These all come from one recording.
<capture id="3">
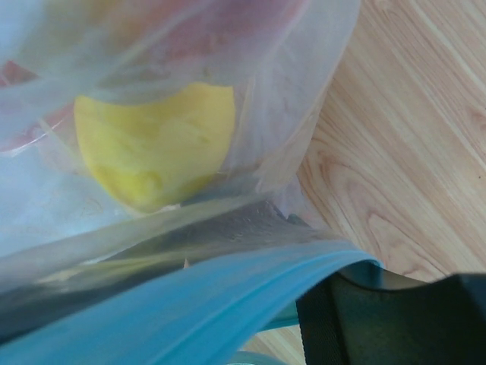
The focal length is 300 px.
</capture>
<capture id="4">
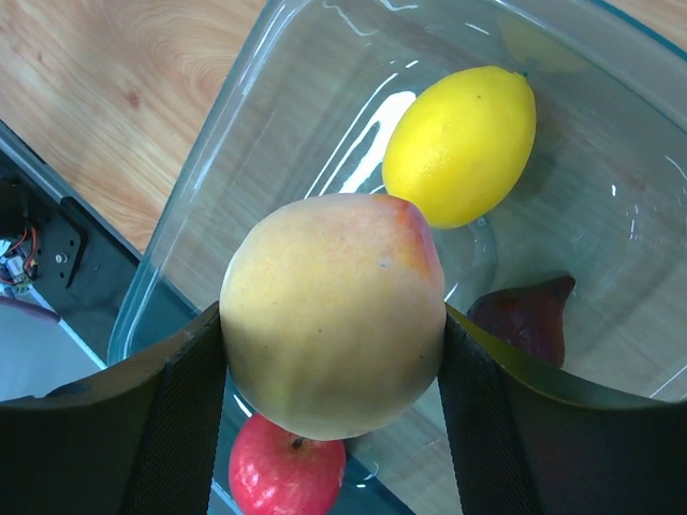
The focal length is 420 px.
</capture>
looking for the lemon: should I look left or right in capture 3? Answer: left
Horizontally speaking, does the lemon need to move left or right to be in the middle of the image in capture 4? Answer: left
